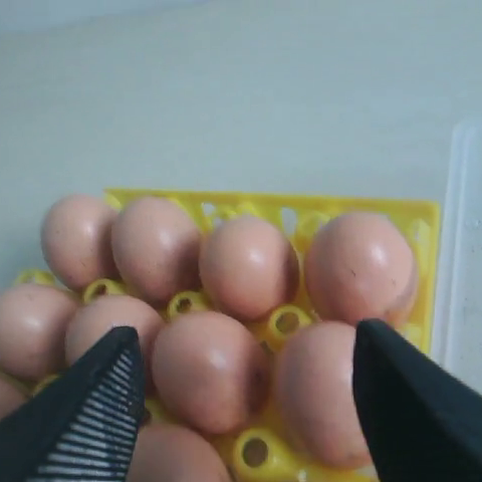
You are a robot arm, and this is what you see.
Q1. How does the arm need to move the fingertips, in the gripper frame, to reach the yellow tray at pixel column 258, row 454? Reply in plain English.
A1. Estimate: 0.005 m right, 0.058 m down and 0.028 m forward.

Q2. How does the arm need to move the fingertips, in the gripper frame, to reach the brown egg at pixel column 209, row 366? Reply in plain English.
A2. Estimate: 0.012 m left, 0.031 m down and 0.039 m forward.

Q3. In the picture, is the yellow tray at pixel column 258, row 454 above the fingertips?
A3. No.

